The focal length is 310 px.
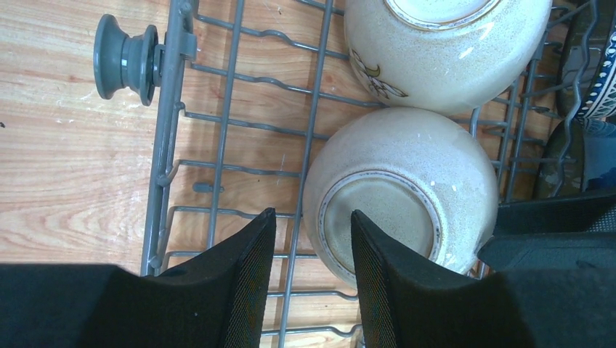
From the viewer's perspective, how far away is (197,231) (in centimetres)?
20.4

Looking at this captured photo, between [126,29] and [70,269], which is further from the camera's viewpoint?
[126,29]

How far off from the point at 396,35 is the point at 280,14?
0.296 feet

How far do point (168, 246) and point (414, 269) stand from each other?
0.556ft

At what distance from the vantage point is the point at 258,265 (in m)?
0.10

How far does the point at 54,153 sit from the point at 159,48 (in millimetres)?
116

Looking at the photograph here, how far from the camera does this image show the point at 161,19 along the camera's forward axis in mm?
184

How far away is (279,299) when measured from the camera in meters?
0.23

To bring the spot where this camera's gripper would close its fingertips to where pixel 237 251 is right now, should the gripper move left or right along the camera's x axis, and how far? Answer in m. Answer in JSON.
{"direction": "left", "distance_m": 0.022}

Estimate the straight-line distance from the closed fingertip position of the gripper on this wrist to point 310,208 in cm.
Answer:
1.4

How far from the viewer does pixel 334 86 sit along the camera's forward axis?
0.22m

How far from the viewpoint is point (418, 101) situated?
0.590 ft

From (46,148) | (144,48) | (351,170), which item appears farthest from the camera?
(46,148)

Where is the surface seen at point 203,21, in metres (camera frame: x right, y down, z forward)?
(-0.067, -0.095, 0.189)

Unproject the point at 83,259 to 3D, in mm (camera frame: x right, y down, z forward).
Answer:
(-137, 49, 184)

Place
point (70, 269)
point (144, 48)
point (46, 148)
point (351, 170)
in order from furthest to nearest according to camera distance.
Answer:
point (46, 148), point (351, 170), point (144, 48), point (70, 269)

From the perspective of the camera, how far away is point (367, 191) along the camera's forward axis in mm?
147

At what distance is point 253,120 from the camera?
0.683 ft

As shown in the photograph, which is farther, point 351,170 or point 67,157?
point 67,157

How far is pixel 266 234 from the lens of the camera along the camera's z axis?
4.69 inches

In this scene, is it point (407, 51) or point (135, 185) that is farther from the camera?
point (135, 185)

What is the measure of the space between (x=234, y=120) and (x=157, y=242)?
108mm

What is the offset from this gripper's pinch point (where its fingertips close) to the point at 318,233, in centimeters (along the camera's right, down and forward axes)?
(0.3, 1.0, 0.8)

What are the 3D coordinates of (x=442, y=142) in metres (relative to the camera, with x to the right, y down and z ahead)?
(0.062, -0.017, 0.151)

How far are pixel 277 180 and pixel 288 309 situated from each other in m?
0.10

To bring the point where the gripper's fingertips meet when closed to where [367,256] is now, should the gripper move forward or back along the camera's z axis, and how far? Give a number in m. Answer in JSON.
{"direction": "back", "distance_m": 0.049}

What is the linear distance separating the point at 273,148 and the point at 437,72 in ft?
0.37
